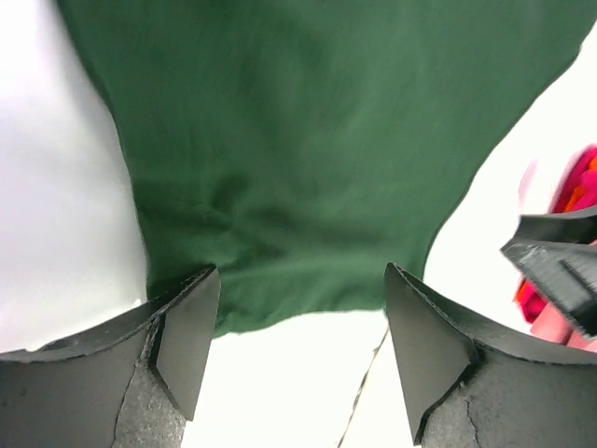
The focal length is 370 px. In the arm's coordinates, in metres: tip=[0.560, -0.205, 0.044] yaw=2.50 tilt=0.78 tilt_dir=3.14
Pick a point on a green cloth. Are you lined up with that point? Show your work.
Green cloth: at (305, 139)
Spot straight below the gripper: (269, 250)
Offset right in the image ≈ 0.020 m
Offset up in the image ≈ 0.047 m
Image right, in the arm's axes = (cos(yaw), sin(yaw)) = (cos(2.50), sin(2.50)) = (-0.801, 0.598)
Image up, in the arm's axes = (-sin(yaw), cos(yaw)) = (-0.598, -0.801)
Move = offset right × image right + offset up × image up = 0.020 × (-0.801, 0.598) + 0.047 × (-0.598, -0.801) = (-0.044, -0.026) m
New position = tip + move = (0.560, -0.205) + (-0.044, -0.026) = (0.516, -0.231) m
Length of the move = √((-0.044)² + (-0.026)²) = 0.051 m
Lined up (within 0.02 m)? 0.051 ≥ 0.02, so no
